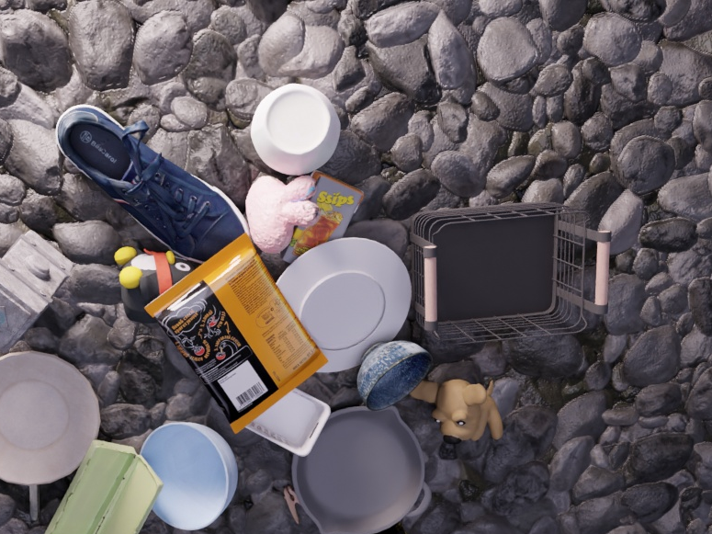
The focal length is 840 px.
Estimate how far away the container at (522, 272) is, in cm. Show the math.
Edge pixels: (409, 268), (609, 268)
True size ≈ 26.6 cm
Apparent size = 609 - 409 = 200 px
Distance = focal length · true size / apparent size = 840 · 26.6 / 200 = 111.7 cm
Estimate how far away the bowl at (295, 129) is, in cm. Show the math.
Edge pixels: (295, 83), (295, 175)
True size ≈ 11.7 cm
Apparent size = 175 - 83 = 92 px
Distance = focal length · true size / apparent size = 840 · 11.7 / 92 = 106.8 cm
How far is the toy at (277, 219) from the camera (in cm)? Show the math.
Edge pixels: (270, 175), (270, 254)
True size ≈ 10.2 cm
Apparent size = 254 - 175 = 79 px
Distance = focal length · true size / apparent size = 840 · 10.2 / 79 = 108.5 cm
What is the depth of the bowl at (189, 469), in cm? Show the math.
Edge pixels: (187, 421), (187, 530)
True size ≈ 15.3 cm
Apparent size = 530 - 421 = 109 px
Distance = focal length · true size / apparent size = 840 · 15.3 / 109 = 117.9 cm
